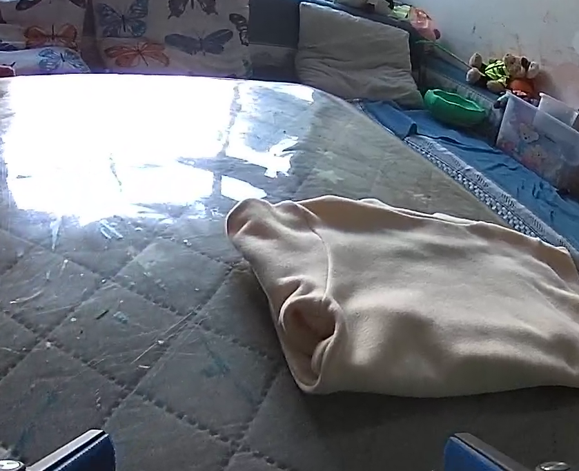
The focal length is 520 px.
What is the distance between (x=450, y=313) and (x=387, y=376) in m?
0.073

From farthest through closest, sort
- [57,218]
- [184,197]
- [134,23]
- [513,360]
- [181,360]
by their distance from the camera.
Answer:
[134,23]
[184,197]
[57,218]
[513,360]
[181,360]

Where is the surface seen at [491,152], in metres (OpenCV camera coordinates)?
(0.787, -0.342, 1.888)

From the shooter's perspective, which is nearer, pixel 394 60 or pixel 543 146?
pixel 543 146

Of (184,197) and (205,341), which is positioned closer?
(205,341)

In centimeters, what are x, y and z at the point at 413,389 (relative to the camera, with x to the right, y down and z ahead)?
(5.9, 7.1, 22.9)

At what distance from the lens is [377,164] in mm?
513

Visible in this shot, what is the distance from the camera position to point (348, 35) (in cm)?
213.2

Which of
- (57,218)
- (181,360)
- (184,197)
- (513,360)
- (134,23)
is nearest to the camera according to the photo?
(181,360)

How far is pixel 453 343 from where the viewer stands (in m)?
0.253

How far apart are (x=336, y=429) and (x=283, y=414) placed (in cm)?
2.5

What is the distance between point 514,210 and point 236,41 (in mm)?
1185

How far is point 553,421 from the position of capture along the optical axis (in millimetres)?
249

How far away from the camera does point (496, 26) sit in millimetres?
2250

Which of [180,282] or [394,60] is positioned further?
[394,60]

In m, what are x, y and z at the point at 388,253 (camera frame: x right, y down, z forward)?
(0.062, 0.010, 0.319)

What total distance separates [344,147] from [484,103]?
6.001ft

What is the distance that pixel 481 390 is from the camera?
0.824 ft

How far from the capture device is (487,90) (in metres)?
2.167

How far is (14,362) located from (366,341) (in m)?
0.160

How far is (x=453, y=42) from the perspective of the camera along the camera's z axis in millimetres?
2490

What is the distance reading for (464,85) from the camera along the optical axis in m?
2.232

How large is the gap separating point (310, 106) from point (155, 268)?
418mm
